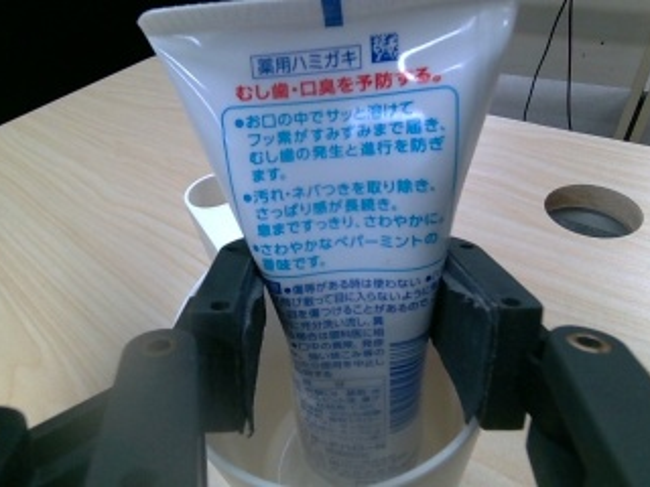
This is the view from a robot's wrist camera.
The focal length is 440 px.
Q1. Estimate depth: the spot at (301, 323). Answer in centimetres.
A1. 8.6cm

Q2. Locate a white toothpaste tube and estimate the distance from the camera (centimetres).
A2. (344, 153), 7.2cm

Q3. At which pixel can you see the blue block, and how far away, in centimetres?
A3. no blue block in this image

